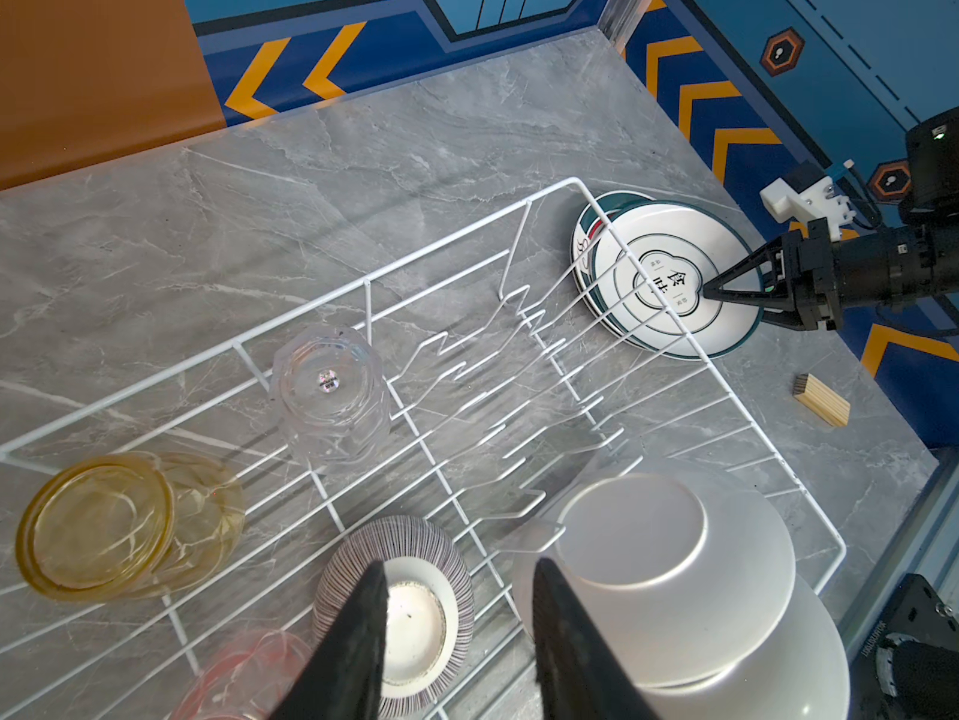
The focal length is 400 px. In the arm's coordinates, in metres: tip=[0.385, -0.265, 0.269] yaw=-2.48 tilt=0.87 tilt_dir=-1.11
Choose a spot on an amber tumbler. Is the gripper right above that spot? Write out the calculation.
Amber tumbler: at (106, 524)
Spot straight below the gripper: (385, 543)
Offset right in the picture ~ -0.141 m
Offset up in the picture ~ 0.013 m
Picture right, in the arm's axes = (cos(yaw), sin(yaw)) = (cos(-2.48), sin(-2.48)) = (-0.789, -0.614)
Picture up, in the arm's axes = (-sin(yaw), cos(yaw)) = (0.614, -0.789)
Move = offset right * picture right + offset up * picture up = -0.141 * (-0.789, -0.614) + 0.013 * (0.614, -0.789) = (0.119, 0.076) m
Goal = tip + move = (0.385, -0.265) + (0.119, 0.076) = (0.504, -0.189) m
Length of the move = sqrt(0.119**2 + 0.076**2) = 0.141 m
Lined up (within 0.02 m)? 0.141 >= 0.02, so no
